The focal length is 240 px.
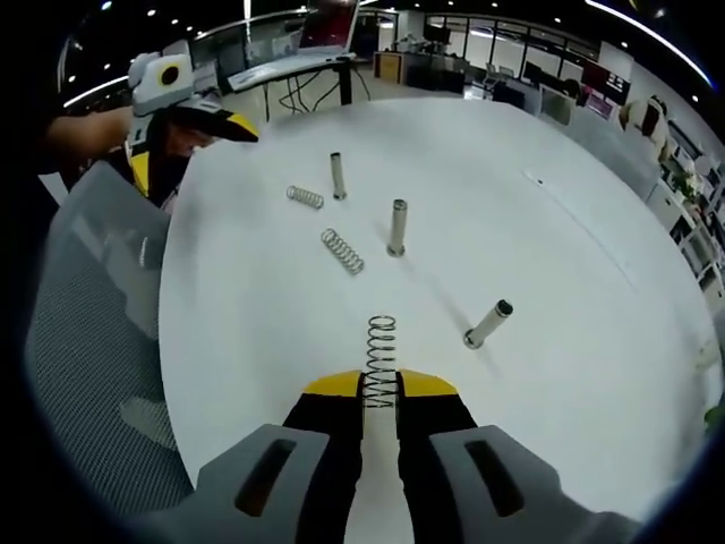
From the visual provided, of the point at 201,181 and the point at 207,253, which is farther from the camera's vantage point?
the point at 201,181

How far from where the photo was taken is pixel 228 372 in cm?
15.4

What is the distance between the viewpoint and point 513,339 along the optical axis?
174 mm

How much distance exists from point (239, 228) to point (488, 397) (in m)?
0.301

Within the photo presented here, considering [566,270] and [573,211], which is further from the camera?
[573,211]

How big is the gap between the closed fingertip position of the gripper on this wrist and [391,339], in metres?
0.053

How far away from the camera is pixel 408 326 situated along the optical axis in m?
0.183

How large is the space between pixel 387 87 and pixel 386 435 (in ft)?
16.464

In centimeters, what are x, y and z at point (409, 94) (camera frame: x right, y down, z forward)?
(64.5, -306.6, 340.0)

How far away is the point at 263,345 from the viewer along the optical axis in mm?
171

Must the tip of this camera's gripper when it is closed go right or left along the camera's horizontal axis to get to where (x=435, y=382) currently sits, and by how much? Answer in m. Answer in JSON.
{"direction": "right", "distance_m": 0.023}

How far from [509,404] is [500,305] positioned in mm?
87

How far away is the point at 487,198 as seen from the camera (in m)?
0.288

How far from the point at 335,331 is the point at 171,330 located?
0.560 ft

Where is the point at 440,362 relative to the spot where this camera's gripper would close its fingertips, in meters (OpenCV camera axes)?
(0.046, 0.008, 0.040)

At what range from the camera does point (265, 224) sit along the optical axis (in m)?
0.252

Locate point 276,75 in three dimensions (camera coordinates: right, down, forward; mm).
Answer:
(-182, -366, 318)

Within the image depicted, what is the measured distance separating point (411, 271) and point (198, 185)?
385 millimetres

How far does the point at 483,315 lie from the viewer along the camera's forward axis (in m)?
0.188

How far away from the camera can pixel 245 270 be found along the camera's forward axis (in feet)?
0.702

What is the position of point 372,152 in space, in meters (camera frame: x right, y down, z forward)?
(-0.001, -0.186, 0.355)

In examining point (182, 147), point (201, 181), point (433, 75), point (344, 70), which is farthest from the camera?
point (433, 75)

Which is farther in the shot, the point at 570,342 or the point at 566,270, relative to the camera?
the point at 566,270

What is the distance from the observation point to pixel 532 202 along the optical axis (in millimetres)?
293

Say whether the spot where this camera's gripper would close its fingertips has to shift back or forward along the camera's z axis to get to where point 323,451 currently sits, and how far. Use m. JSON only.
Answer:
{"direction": "back", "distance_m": 0.076}

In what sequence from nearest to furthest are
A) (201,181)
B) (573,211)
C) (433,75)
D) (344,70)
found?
(573,211) → (201,181) → (344,70) → (433,75)

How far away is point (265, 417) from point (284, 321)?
0.080 meters
